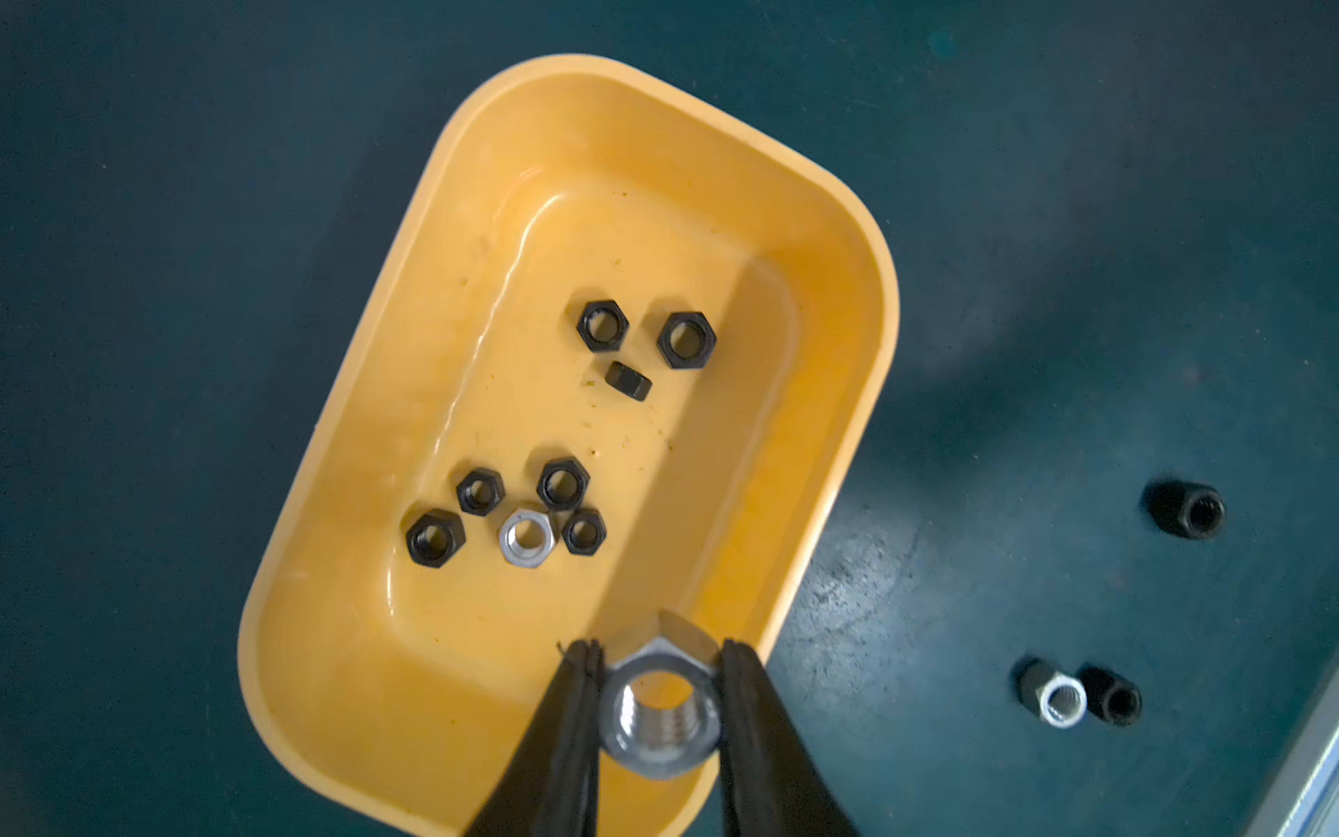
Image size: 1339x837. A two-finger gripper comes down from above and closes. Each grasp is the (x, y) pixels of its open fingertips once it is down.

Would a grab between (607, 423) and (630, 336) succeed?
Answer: Yes

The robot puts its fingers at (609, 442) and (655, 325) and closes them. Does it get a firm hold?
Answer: Yes

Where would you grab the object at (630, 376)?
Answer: [[619, 414], [636, 350]]

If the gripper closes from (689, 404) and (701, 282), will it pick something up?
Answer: Yes

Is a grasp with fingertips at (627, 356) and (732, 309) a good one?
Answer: No

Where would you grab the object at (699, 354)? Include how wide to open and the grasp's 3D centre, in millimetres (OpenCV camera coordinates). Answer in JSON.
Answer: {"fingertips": [[678, 275], [687, 409]], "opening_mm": 58, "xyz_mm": [10, -27, 215]}

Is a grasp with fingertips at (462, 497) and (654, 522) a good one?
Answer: No

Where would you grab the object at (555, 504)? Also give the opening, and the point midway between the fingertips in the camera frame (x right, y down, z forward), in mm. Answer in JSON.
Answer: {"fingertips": [[496, 580], [608, 441]], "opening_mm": 79, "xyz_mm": [-50, 45, 215]}

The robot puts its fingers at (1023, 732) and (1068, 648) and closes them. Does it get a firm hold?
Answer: Yes

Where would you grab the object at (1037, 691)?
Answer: [[1019, 730], [1071, 650]]

